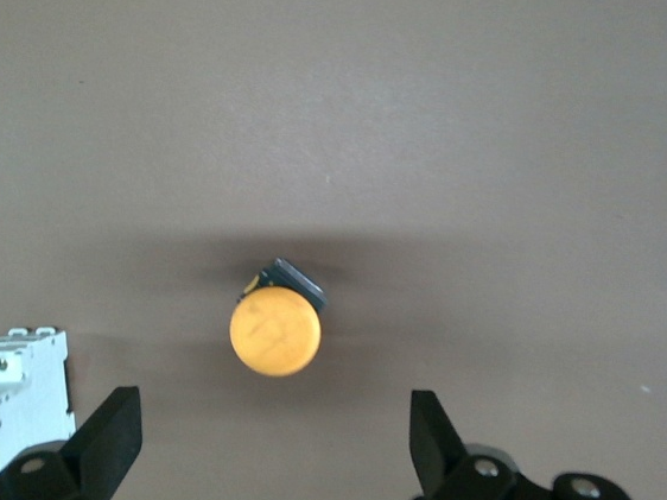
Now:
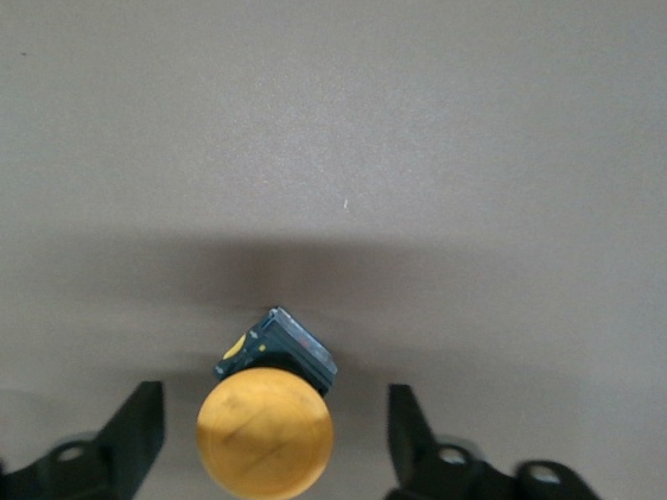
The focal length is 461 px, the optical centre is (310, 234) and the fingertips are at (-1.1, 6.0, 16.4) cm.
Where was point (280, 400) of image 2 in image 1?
[284, 306]
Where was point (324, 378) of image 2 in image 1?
[317, 303]
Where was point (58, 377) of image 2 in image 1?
[122, 323]
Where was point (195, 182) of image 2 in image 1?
[214, 170]
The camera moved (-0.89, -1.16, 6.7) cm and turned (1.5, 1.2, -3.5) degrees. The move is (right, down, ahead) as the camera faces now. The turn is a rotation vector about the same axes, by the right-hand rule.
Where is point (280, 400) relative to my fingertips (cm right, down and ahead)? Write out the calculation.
In image 1: (284, 306)
Lens distortion: small
With the camera's turn undone = (284, 306) rotated by (-1.5, -1.2, 3.5) degrees = (269, 316)
Disparity in y = 316 − 400 = -84 px
Pixels from centre = 316 − 234 = 82 px
Depth = (focal length × move down − pixels from centre × move ahead) ÷ disparity = (461 × (-1.16) − 82 × 6.7) ÷ (-84) = (-534.76 − 549.4) ÷ (-84) = -1084.16 ÷ (-84) = 12.9 cm
Right of the camera = (x − centre x) × depth ÷ focal length = (280 − 310) × 12.9 ÷ 461 = -0.8 cm
Down from the camera = (y − centre y) × depth ÷ focal length = (400 − 234) × 12.9 ÷ 461 = 4.6 cm
From the fingertips = (right, down, depth) − fingertips = (-0.8, 4.6, 12.9) − (-1.1, 6.0, 16.4) = (0.3, -1.4, -3.5) cm
Between the fingers? maybe
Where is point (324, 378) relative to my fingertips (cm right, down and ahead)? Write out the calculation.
In image 1: (317, 303)
Lens distortion: small
With the camera's turn undone = (317, 303) rotated by (-1.5, -1.2, 3.5) degrees = (303, 315)
Disparity in y = 315 − 378 = -63 px
Pixels from centre = 315 − 234 = 81 px
Depth = (focal length × move down − pixels from centre × move ahead) ÷ disparity = (461 × (-1.16) − 81 × 6.7) ÷ (-63) = (-534.76 − 542.7) ÷ (-63) = -1077.46 ÷ (-63) = 17.1 cm
Right of the camera = (x − centre x) × depth ÷ focal length = (324 − 310) × 17.1 ÷ 461 = 0.5 cm
Down from the camera = (y − centre y) × depth ÷ focal length = (378 − 234) × 17.1 ÷ 461 = 5.3 cm
From the fingertips = (right, down, depth) − fingertips = (0.5, 5.3, 17.1) − (-1.1, 6.0, 16.4) = (1.6, -0.7, 0.7) cm
Between the fingers? maybe
